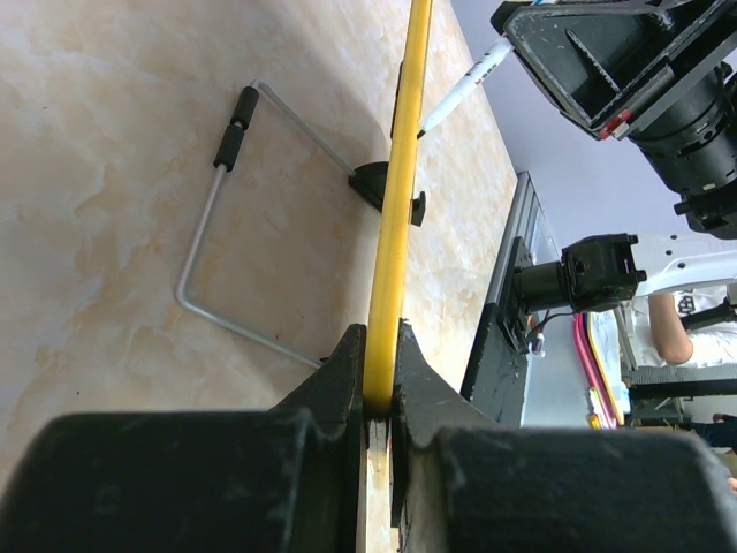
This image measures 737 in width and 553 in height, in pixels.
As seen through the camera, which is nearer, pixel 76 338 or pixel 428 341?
pixel 76 338

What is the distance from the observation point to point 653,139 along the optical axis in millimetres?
296

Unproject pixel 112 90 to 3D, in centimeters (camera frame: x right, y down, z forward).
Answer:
(-11.4, -8.1, 19.3)

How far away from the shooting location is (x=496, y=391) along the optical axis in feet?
1.603

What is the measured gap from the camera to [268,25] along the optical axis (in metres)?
0.292

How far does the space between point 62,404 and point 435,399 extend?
0.140 metres

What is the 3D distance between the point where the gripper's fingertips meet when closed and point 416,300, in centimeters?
24.4

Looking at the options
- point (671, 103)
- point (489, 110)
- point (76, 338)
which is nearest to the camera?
point (76, 338)

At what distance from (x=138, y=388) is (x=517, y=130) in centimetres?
75.7

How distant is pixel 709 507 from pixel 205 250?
0.216 m

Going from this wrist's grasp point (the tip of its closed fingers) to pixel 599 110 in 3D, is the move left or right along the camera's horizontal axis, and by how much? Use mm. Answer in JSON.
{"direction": "right", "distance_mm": 132}

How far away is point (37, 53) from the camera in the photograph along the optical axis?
0.560 ft

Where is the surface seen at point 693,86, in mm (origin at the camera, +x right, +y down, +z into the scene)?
(188, -112, 262)

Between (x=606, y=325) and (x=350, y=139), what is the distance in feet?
3.231

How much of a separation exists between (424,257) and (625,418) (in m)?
0.959

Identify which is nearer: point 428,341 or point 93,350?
point 93,350

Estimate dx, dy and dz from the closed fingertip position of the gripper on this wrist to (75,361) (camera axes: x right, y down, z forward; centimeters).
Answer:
(-11.0, 1.1, 1.3)

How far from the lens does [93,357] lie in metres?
0.167

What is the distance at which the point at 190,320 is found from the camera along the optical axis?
20.4 cm

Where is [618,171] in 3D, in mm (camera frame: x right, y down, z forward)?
(425, -184, 775)

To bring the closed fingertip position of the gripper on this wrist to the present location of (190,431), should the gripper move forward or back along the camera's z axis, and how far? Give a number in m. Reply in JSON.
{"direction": "back", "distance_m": 0.114}

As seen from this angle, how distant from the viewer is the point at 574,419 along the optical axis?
2.492 feet

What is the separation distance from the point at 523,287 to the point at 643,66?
1.211 ft

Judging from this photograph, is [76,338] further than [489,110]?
No

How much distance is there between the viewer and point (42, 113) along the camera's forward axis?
0.552 feet

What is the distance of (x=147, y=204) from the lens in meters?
0.197

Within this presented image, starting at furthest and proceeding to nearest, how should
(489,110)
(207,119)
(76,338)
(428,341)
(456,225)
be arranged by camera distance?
(489,110) > (456,225) > (428,341) > (207,119) > (76,338)
